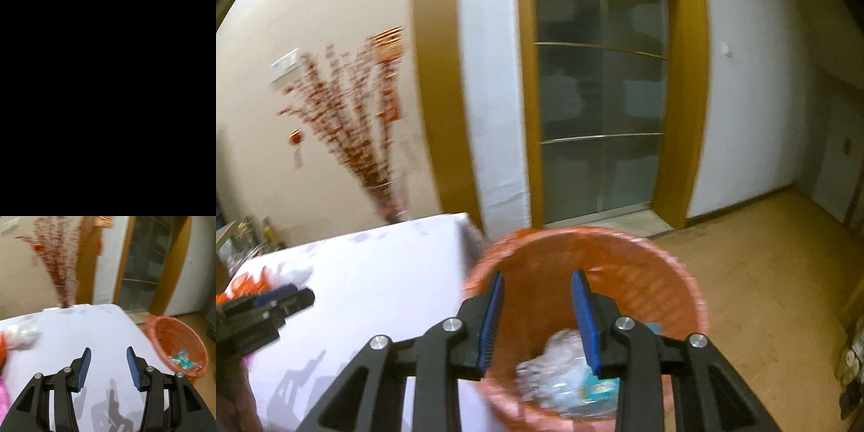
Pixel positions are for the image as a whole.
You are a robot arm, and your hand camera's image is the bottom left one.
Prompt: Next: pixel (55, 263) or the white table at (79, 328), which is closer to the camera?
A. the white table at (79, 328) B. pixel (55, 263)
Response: A

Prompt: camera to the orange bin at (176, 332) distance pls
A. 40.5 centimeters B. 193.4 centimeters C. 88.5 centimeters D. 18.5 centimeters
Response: A

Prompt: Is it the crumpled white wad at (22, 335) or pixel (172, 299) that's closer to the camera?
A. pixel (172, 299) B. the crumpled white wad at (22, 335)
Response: B

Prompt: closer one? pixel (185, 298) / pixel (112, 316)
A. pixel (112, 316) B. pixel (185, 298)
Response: A

